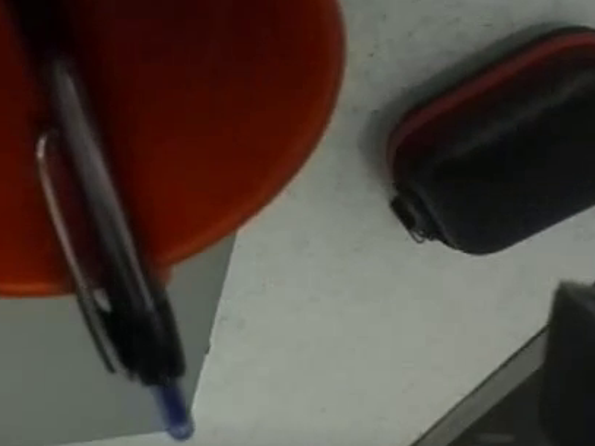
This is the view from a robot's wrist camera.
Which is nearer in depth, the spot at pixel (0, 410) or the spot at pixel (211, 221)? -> spot at pixel (211, 221)
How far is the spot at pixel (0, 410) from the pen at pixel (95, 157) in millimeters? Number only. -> 231
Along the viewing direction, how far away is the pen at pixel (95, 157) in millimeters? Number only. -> 180
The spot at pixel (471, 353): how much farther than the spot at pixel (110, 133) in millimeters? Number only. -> 311
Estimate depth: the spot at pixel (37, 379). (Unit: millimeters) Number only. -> 375
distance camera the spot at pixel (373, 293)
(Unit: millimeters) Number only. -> 437
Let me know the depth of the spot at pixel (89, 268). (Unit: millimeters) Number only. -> 181
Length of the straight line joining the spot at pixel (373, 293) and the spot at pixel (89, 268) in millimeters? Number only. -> 264
